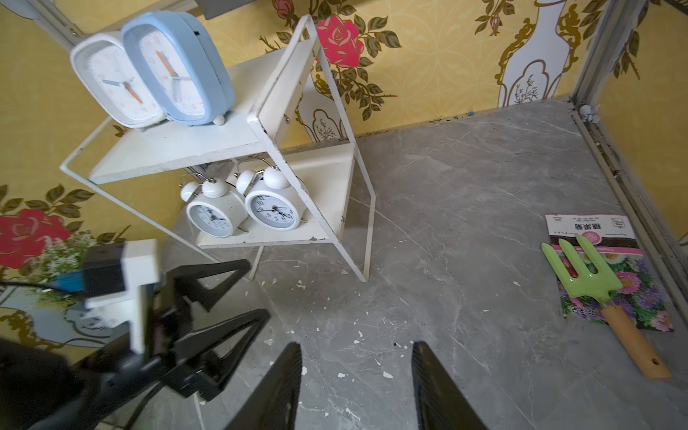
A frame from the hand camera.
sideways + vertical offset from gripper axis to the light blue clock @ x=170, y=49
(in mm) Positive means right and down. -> -180, -118
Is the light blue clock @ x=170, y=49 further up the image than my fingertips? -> yes
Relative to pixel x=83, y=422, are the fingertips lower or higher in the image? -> higher
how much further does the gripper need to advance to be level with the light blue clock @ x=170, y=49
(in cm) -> 21.6
